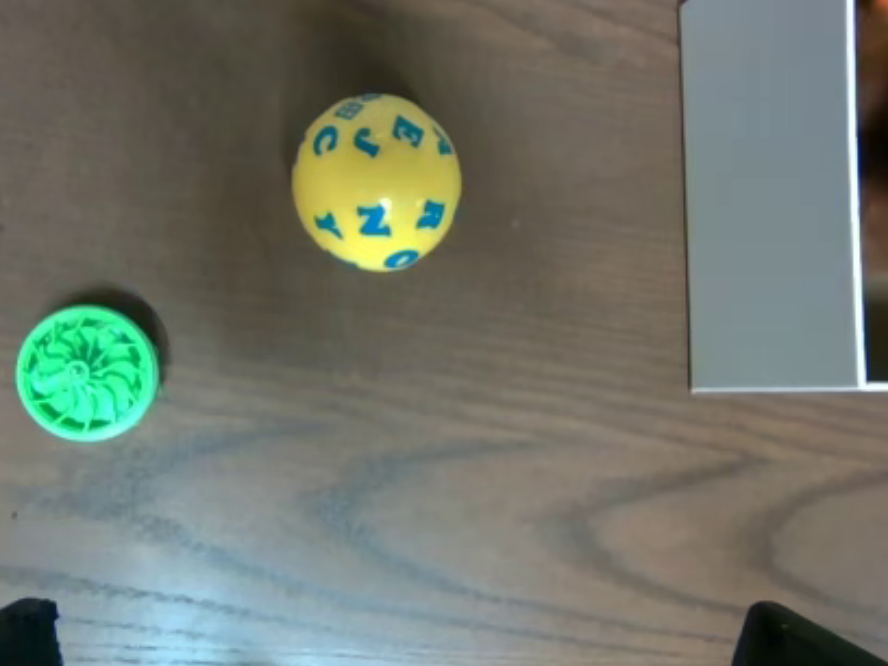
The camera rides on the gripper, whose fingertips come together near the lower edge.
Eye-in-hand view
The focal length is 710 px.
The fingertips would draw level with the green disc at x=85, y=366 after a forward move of 17.2 centimeters.
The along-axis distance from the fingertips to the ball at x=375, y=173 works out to 18.4 centimeters.
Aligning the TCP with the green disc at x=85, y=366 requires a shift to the left.
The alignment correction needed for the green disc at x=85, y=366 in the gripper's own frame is 11.4 centimeters left and 3.7 centimeters down.
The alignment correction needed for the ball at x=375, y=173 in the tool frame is 0.4 centimeters left and 3.2 centimeters up.
